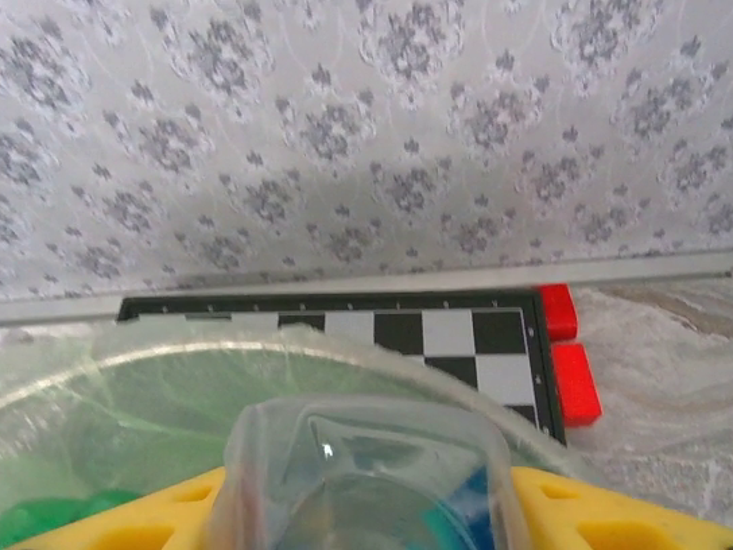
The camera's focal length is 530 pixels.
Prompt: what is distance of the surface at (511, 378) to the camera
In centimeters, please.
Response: Close to 39.5 centimeters.

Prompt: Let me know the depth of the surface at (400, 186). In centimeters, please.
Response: Maybe 42.4 centimeters.

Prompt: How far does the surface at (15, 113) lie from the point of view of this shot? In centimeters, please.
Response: Approximately 35.3 centimeters.

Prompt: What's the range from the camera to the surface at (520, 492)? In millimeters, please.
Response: It's 80 millimeters away.

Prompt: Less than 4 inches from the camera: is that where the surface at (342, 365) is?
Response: no

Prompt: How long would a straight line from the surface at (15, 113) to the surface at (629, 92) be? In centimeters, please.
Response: That's roughly 41.1 centimeters.

